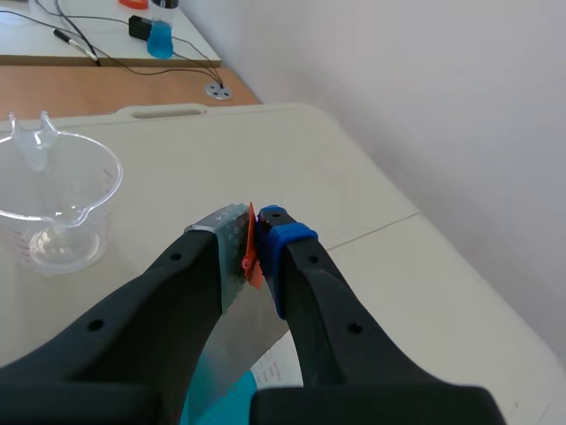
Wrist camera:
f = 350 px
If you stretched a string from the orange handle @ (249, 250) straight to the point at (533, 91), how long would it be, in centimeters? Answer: about 53.2 cm
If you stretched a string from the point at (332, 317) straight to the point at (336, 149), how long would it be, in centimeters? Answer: about 48.9 cm
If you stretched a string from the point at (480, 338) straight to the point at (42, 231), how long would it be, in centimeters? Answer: about 42.7 cm
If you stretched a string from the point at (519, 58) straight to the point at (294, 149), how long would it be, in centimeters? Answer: about 34.1 cm
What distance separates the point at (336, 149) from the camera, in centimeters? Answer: about 53.9 cm
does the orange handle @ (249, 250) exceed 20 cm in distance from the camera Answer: nope
